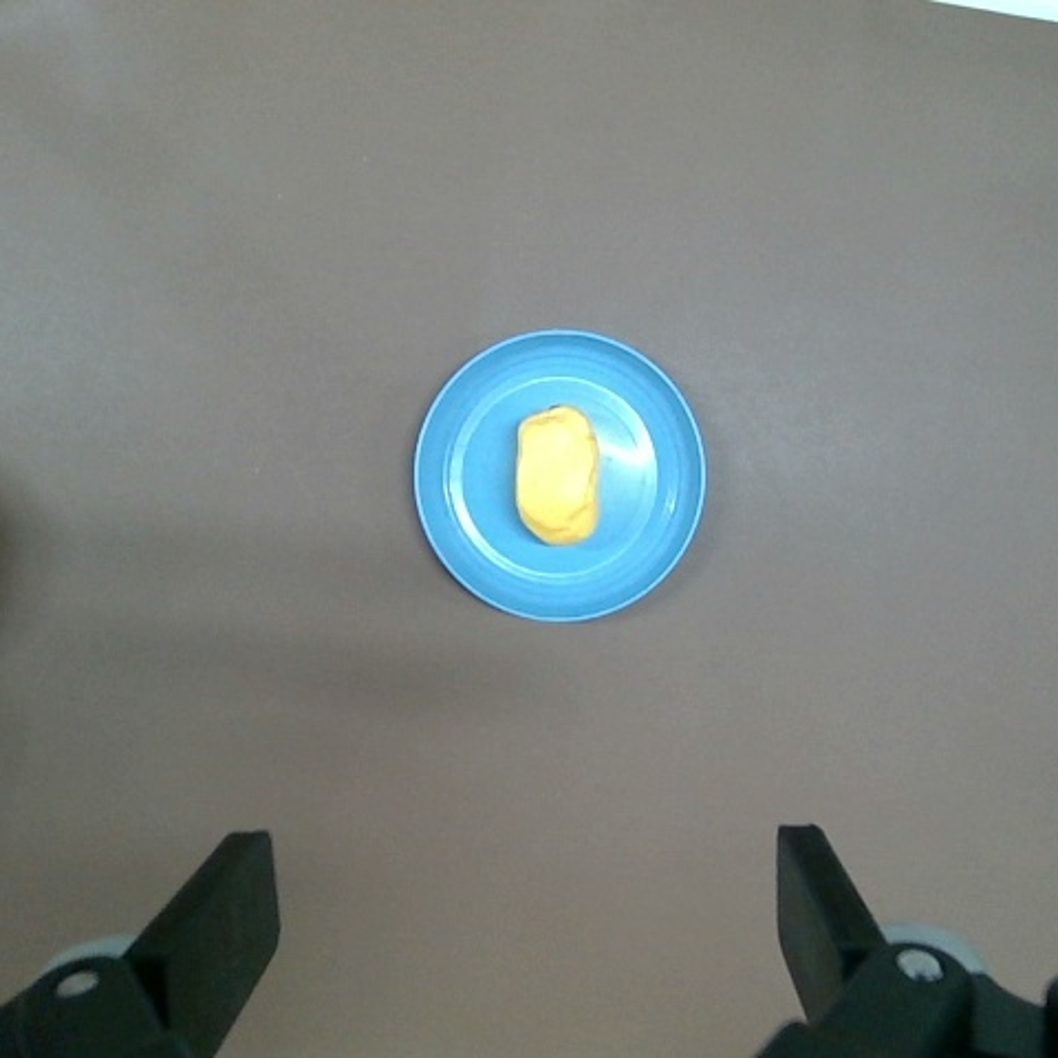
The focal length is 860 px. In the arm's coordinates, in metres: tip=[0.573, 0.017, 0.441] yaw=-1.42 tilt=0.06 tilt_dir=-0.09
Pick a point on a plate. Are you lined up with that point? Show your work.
Plate: at (521, 574)
Where the gripper would land: (552, 583)
Gap right in the picture ≈ -0.021 m
Gap up in the picture ≈ 0.007 m
Picture right, in the arm's axes = (cos(yaw), sin(yaw)) = (cos(-1.42), sin(-1.42)) = (0.150, -0.989)
Picture up, in the arm's axes = (-sin(yaw), cos(yaw)) = (0.989, 0.150)
Move = gap right × picture right + gap up × picture up = -0.021 × (0.150, -0.989) + 0.007 × (0.989, 0.150) = (0.004, 0.022) m
New position = tip + move = (0.573, 0.017) + (0.004, 0.022) = (0.577, 0.039) m
Distance to move = √(0.004² + 0.022²) = 0.022 m
Lined up (within 0.02 m)? 0.022 ≥ 0.02, so no
